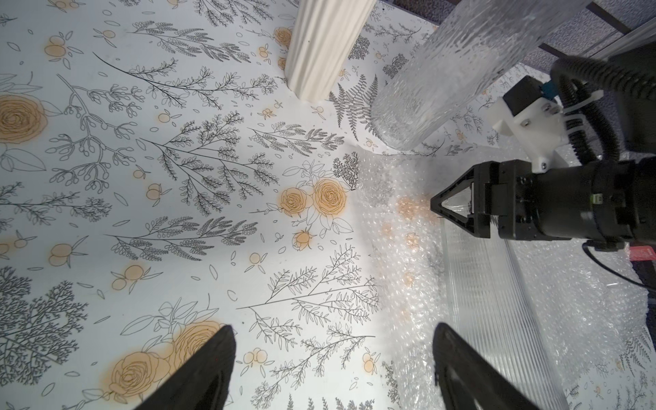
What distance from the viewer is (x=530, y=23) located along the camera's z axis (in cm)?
16.6

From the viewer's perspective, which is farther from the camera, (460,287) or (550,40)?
(550,40)

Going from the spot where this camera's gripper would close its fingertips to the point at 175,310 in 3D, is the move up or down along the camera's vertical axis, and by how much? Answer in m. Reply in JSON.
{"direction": "down", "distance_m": 0.028}

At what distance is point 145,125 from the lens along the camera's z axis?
0.206 metres

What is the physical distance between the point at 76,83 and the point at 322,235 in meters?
0.247

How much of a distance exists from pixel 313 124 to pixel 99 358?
0.857 feet

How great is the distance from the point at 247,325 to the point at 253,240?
68 mm

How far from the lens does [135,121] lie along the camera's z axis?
0.669 feet

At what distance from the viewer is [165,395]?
63mm

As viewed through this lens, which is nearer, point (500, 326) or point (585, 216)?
point (585, 216)

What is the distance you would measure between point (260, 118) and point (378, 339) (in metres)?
0.251

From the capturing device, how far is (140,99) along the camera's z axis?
210 mm

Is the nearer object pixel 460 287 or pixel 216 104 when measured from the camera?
pixel 216 104

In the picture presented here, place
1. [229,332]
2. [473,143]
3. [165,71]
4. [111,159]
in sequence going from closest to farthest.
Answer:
1. [229,332]
2. [111,159]
3. [165,71]
4. [473,143]

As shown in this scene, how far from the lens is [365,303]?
241mm

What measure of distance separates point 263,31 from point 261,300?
286 mm

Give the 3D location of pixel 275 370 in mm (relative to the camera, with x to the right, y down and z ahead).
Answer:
(-48, 134, 197)

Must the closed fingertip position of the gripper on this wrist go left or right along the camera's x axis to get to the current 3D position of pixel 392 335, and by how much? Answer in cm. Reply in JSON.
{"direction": "right", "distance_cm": 6.4}

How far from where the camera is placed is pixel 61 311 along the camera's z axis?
0.159 metres

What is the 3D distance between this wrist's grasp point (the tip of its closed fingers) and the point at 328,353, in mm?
146

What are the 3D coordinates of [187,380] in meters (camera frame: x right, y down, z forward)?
(-0.043, 0.049, 0.068)

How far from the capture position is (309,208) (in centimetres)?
24.5

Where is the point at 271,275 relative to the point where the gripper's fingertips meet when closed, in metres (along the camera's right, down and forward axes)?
(-0.056, 0.012, 0.120)

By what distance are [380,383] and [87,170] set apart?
312 mm

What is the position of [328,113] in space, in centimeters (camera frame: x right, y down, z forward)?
(-0.3, -10.4, 28.4)

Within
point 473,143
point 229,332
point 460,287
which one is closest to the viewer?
point 229,332

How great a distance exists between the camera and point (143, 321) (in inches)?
6.83
